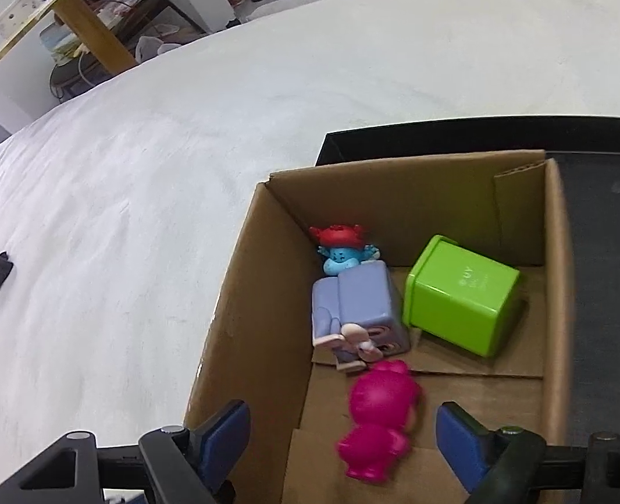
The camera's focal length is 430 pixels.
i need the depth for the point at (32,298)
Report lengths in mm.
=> 528 mm
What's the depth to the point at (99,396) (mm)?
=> 365 mm
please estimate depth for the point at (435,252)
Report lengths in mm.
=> 221 mm
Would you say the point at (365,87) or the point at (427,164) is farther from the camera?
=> the point at (365,87)
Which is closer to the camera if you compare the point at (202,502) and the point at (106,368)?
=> the point at (202,502)
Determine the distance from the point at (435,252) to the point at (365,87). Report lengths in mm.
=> 272 mm
